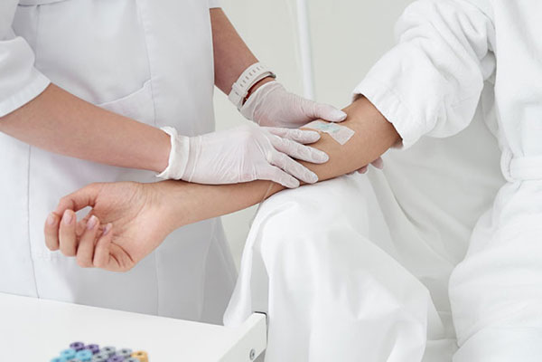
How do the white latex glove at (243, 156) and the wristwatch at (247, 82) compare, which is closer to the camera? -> Closer: the white latex glove
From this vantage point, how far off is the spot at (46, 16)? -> Estimated at 4.1 feet.
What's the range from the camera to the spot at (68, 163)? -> It's 4.2 feet away.
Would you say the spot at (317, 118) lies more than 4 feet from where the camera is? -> yes
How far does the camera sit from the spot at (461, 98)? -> I'd say 4.7 feet.
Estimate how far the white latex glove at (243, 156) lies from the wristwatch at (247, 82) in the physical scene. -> They're about 0.9 feet apart.
